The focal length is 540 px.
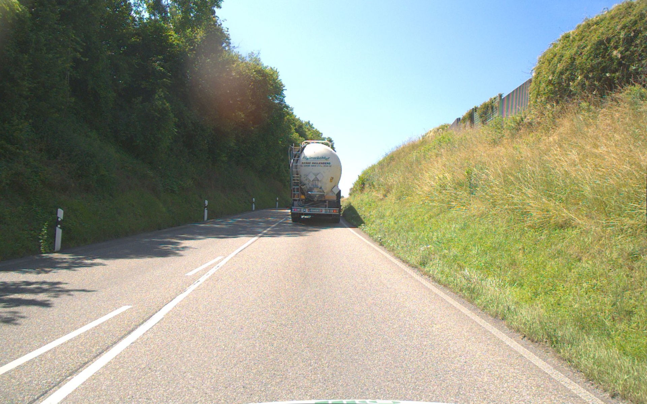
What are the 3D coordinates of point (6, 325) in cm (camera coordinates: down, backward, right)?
(140, -630, -374)

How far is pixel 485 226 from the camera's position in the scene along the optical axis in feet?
45.2

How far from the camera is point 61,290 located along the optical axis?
8.50 meters

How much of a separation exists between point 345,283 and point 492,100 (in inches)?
1086

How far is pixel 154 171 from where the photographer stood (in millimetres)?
27768

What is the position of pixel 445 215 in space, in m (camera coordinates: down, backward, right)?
(0.53, -18.11, 3.89)

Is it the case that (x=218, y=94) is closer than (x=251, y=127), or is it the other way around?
(x=218, y=94)

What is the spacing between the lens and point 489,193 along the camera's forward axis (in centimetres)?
1530

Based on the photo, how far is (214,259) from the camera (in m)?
13.1

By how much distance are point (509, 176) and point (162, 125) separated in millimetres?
19257

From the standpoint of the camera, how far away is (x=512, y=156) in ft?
55.3

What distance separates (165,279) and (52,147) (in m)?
11.6

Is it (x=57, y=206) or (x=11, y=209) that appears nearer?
(x=11, y=209)

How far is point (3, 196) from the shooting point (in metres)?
14.5

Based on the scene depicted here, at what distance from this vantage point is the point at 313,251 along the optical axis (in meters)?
15.3

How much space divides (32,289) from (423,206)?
51.1 ft

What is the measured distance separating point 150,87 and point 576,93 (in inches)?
910

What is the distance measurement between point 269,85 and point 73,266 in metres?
41.6

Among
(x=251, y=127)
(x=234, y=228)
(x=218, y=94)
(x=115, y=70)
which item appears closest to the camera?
(x=234, y=228)

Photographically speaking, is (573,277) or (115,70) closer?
(573,277)

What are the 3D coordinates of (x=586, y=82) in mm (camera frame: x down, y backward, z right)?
(-3837, -18786, 8895)

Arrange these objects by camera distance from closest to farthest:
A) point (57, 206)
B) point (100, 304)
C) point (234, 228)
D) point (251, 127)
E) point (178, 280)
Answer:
point (100, 304) < point (178, 280) < point (57, 206) < point (234, 228) < point (251, 127)

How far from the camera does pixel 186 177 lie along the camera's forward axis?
30357 mm
